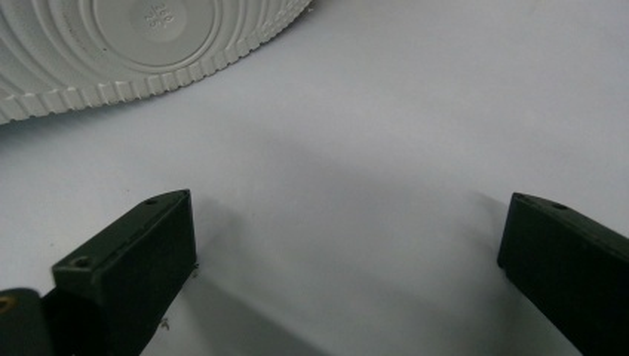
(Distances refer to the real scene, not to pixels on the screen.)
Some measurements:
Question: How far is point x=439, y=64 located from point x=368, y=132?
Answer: Just about 1.9 inches.

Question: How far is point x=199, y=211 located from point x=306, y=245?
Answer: Just about 1.5 inches.

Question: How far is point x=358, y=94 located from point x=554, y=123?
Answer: Just about 3.0 inches.

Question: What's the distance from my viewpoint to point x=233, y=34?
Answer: Depth: 5.3 inches.

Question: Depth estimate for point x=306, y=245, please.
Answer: Estimated at 4.3 inches.

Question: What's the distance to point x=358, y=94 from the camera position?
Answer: It's about 5.3 inches away.

